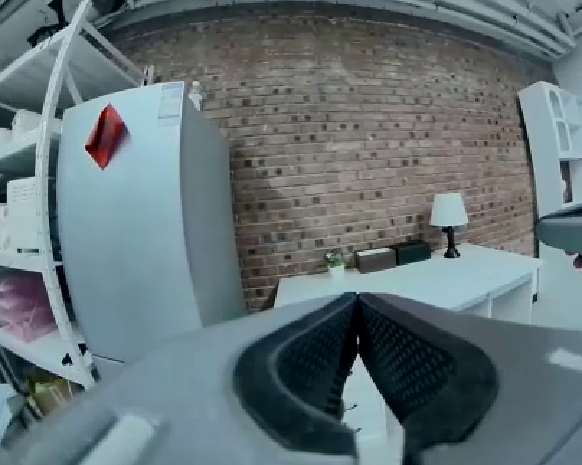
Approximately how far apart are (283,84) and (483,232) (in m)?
1.706

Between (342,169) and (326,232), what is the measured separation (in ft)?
1.217

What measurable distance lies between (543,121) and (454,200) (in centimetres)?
126.5

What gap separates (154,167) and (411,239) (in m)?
1.294

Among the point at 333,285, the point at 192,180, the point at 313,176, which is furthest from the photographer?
the point at 313,176

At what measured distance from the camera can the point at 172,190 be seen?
602mm

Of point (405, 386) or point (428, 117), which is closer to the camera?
point (405, 386)

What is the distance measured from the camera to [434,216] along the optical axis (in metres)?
1.028

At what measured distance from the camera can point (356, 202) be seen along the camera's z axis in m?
1.189

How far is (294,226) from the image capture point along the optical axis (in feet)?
4.004

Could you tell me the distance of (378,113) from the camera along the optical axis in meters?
1.114

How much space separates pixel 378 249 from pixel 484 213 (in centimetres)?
90.3

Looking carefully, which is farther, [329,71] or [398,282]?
[329,71]

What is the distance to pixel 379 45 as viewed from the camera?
1.048 metres

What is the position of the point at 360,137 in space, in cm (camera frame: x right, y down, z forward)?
(38.9, -55.2, 114.0)

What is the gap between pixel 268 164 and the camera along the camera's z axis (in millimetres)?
1185

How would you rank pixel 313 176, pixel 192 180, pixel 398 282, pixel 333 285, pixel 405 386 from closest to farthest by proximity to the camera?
pixel 405 386 < pixel 192 180 < pixel 398 282 < pixel 333 285 < pixel 313 176

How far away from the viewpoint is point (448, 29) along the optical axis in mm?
975

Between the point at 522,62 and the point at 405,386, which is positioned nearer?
the point at 405,386

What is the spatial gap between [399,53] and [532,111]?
127.9cm

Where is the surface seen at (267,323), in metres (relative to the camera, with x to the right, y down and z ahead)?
(-0.010, 0.036, 0.089)

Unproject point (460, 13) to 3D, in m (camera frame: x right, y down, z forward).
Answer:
(1.202, -1.693, 0.815)

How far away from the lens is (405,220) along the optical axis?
119.2 cm
